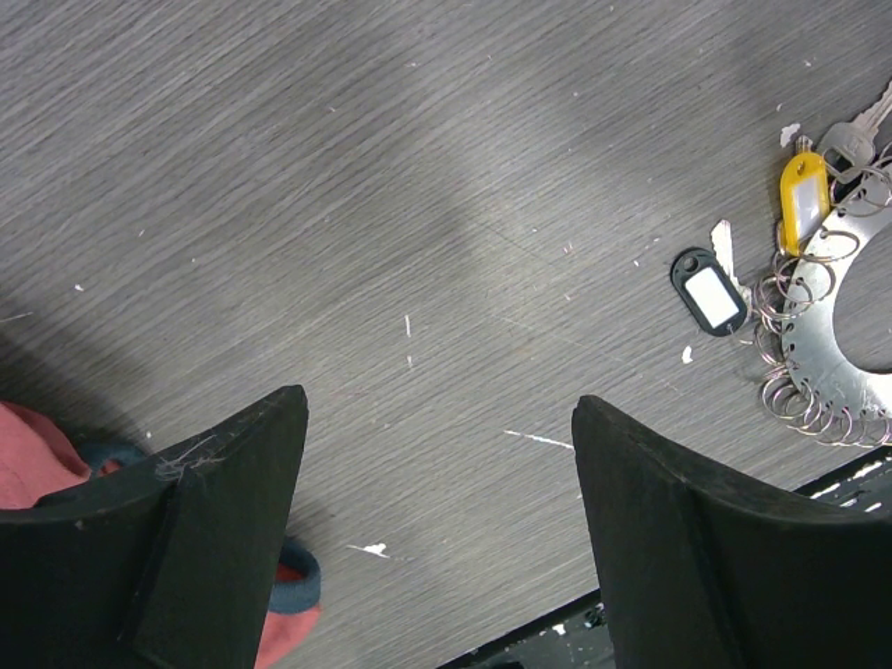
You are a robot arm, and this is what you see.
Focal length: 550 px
Which way is the yellow-tagged key from the fingertips, left or right, and how far? Report lengths in centimeters. Leave out the unit. Positive means right.

15.6

Would the hand remain short of the yellow-tagged key following a 20 centimeters forward move along its axis? Reply YES or NO.

NO

